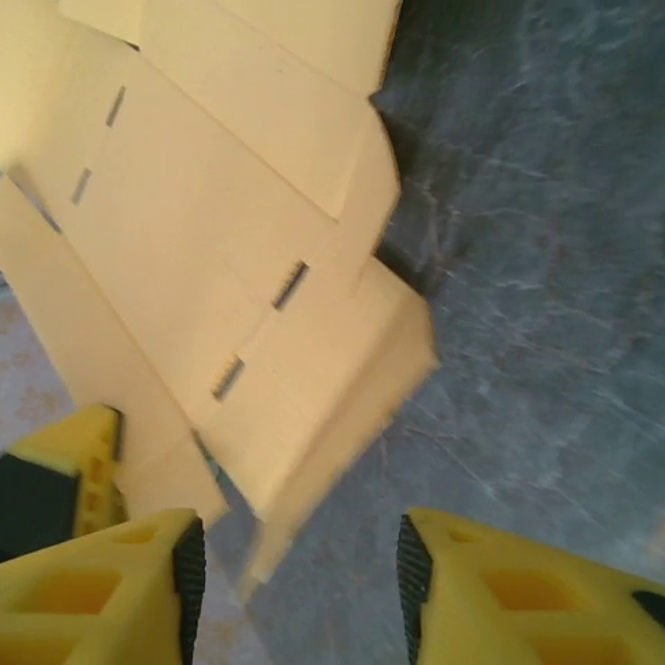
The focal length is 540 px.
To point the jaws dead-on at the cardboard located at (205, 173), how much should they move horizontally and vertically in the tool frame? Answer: 3.9 centimetres left; 3.2 centimetres up
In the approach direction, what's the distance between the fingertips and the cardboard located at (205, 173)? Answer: around 16.2 centimetres
